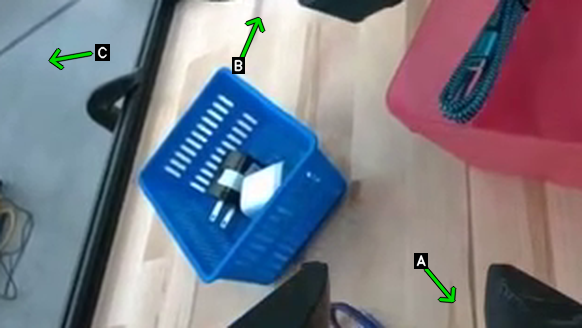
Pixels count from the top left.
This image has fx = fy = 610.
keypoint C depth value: 351.0 centimetres
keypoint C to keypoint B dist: 321.4 centimetres
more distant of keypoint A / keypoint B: keypoint B
